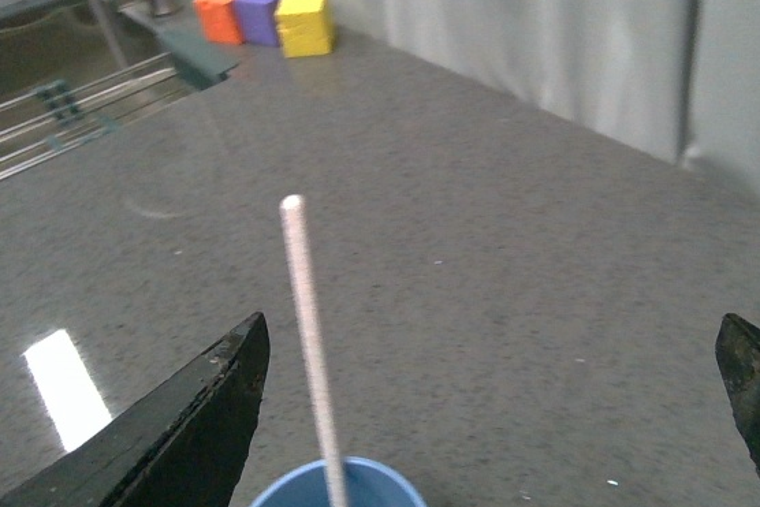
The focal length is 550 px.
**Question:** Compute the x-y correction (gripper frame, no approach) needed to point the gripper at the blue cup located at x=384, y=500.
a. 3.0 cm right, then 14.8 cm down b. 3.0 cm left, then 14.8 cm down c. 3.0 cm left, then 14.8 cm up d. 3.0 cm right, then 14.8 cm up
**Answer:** b

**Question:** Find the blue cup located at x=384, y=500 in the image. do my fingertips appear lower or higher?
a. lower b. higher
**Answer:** b

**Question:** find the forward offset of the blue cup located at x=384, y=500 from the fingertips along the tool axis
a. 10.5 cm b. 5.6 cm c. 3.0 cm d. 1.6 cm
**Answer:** b

